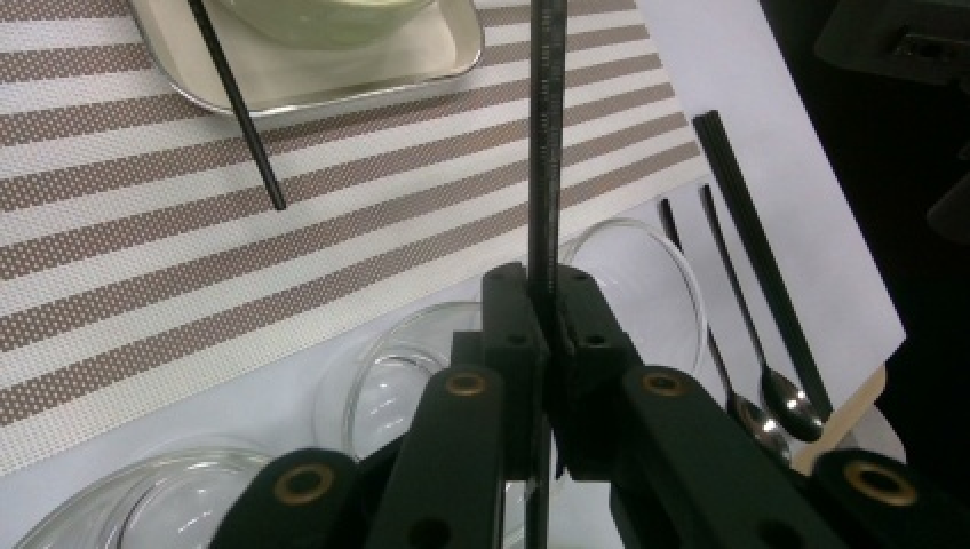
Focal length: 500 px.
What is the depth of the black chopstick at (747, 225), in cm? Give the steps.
Actual span: about 23.6 cm
Endpoints: (705, 116), (822, 416)
Span in pixels = sqrt((822 - 705)^2 + (416 - 116)^2) = 322 px
Depth = focal length * actual span / span in pixels = 500 * 23.6 / 322 = 36.6 cm
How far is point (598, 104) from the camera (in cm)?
31.5
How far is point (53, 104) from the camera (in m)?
0.180
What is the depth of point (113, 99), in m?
0.189
